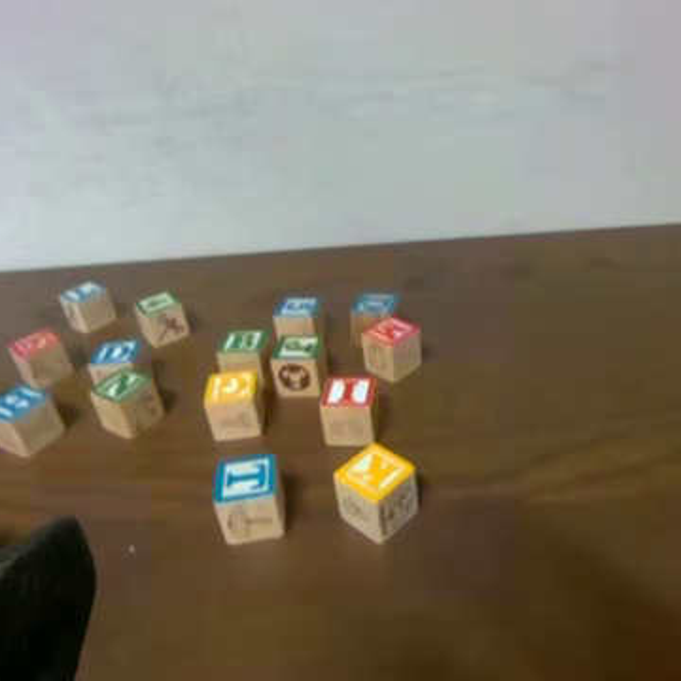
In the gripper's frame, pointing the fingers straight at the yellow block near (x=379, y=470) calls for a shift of 1 centimeter left and 12 centimeters down.
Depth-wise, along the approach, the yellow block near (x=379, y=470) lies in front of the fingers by 18 centimeters.
